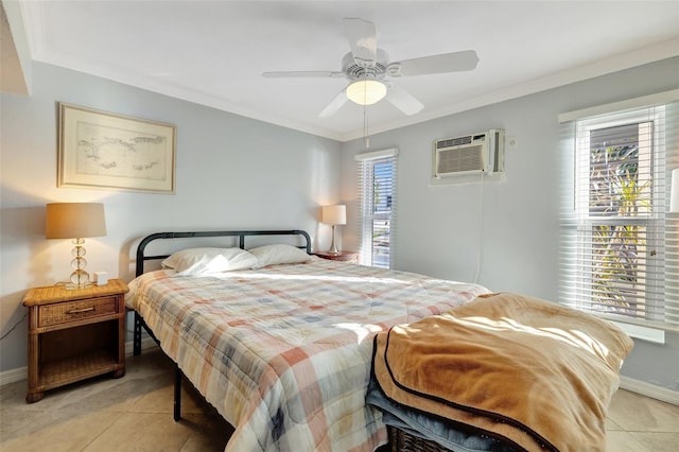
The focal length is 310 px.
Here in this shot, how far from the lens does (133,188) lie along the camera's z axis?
8.73ft

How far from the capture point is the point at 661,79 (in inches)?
83.0

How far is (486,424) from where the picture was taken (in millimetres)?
914

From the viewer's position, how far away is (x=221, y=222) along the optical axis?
3213 millimetres

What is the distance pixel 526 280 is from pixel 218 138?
129 inches

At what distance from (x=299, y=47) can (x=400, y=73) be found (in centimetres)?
75

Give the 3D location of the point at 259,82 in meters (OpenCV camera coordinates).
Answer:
(-0.71, -1.27, 2.73)

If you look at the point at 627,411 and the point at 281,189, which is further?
the point at 281,189

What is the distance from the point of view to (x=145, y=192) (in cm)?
274

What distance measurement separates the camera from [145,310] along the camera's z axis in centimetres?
210

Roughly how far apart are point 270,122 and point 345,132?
112cm

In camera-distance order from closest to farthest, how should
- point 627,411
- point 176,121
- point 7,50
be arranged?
point 7,50 → point 627,411 → point 176,121

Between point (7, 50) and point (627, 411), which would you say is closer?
point (7, 50)

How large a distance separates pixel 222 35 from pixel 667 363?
12.2 ft

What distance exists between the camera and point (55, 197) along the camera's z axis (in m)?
2.32

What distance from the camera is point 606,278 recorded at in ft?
7.70

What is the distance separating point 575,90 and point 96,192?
3.95m

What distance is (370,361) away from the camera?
4.06ft

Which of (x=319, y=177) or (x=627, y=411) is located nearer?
(x=627, y=411)

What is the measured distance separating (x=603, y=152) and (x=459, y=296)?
5.49 feet

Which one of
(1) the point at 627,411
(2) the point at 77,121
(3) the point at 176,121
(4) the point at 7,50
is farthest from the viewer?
(3) the point at 176,121

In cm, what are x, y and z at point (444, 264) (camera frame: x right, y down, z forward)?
(111, 41, 327)

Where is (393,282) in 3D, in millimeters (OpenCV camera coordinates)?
(415, 439, 2381)
